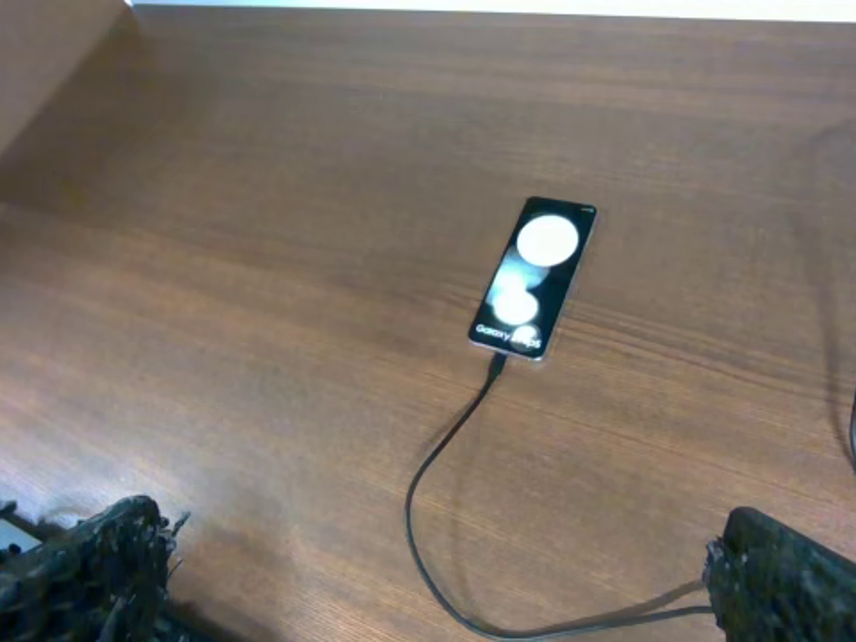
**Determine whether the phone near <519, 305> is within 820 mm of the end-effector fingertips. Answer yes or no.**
Yes.

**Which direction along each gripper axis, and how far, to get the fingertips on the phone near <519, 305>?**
Right 63 mm, down 133 mm, forward 406 mm.

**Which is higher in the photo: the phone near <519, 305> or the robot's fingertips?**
The phone near <519, 305>.

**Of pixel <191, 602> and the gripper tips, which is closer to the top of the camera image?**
The gripper tips.

